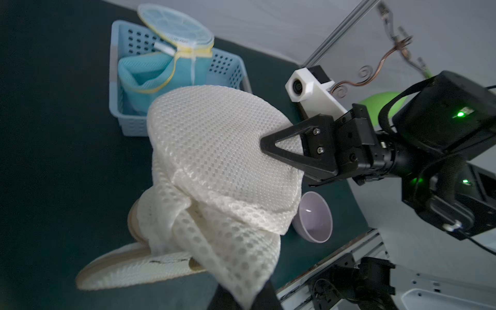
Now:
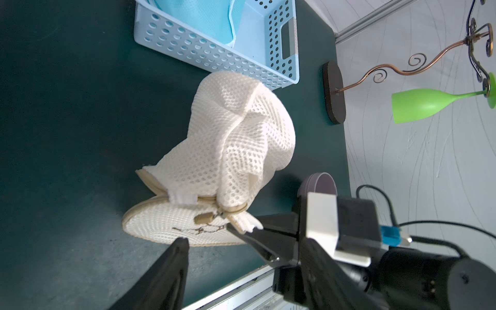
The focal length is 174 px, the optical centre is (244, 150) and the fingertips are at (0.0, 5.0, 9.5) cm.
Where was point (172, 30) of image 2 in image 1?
[145, 122]
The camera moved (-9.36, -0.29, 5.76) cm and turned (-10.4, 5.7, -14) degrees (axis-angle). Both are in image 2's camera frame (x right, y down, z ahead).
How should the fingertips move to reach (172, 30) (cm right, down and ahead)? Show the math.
Same point in image 1: (145, 122)
Lens distortion: small
With the camera's turn undone = (145, 122) rotated by (10.4, -5.7, 14) degrees = (129, 56)
Disparity in x = 129 - 172 = -43 px
Pixels from centre = 129 - 244 = -115 px
Depth = (focal length * move right - pixels from centre * move ahead) / disparity = (174 * (-9.36) - (-115) * 5.76) / (-43) = (-1628.64 - (-662.4)) / (-43) = -966.24 / (-43) = 22.5 cm
Right of the camera: about -9.4 cm
Down from the camera: about -14.5 cm
Offset = (right, down, depth) - fingertips = (-9.4, -14.5, 22.5) - (0.0, 5.0, 9.5) = (-9.4, -19.5, 13.0) cm
Between the fingers? no
